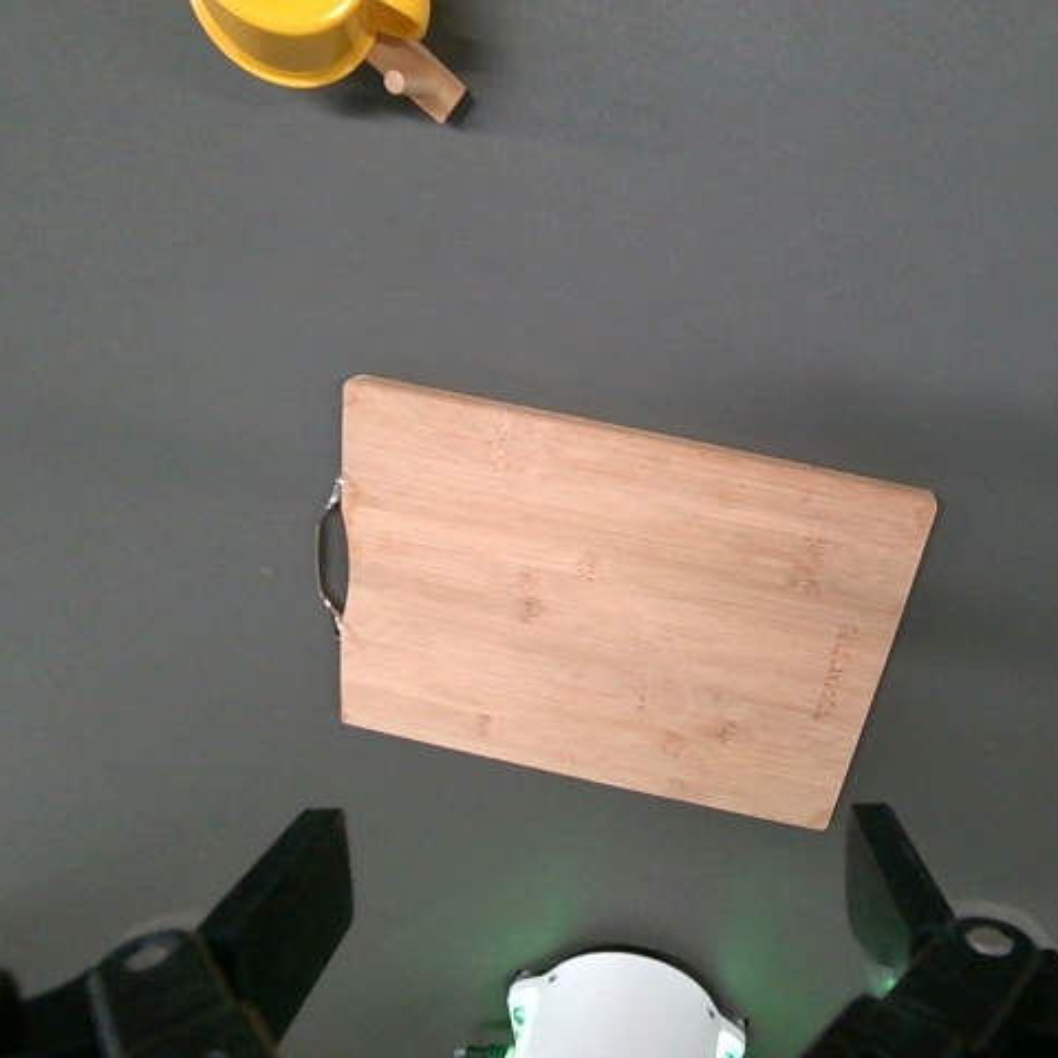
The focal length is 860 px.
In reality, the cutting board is 32cm wide.
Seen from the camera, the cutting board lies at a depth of 50cm.
